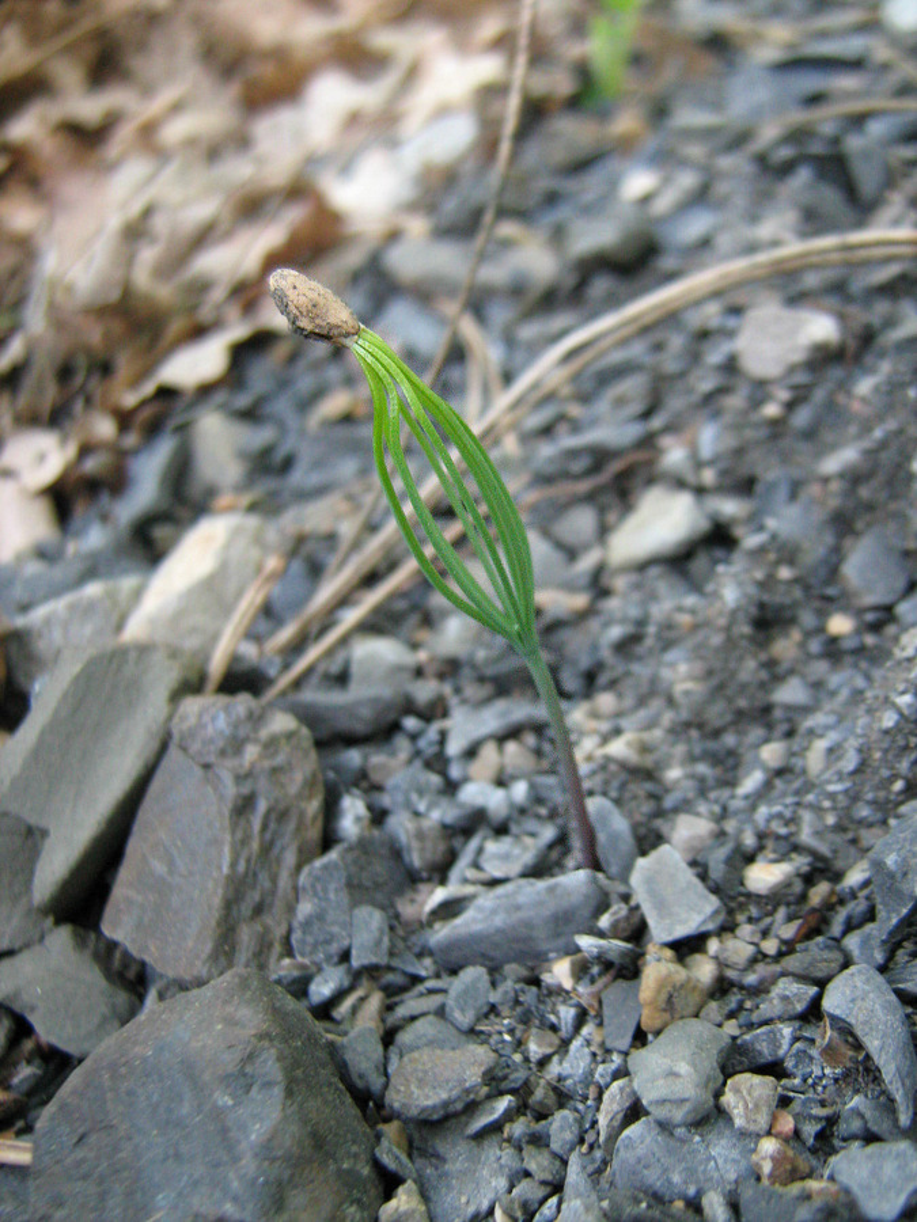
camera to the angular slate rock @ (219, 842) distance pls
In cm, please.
Around 11.3 centimeters.

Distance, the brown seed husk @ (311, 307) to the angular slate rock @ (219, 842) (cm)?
Best guess: 4.9 centimeters.

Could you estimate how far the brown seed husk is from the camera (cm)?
8.8 centimeters, roughly.

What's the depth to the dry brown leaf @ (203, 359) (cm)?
It's roughly 17.5 centimeters from the lens.

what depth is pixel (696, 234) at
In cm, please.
Looks like 16.9 centimeters.

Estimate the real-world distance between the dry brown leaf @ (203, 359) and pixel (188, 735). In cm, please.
Approximately 7.3 centimeters.

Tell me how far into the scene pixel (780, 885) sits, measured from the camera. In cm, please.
Approximately 10.8 centimeters.

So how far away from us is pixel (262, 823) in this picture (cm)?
11.5 centimeters or so.

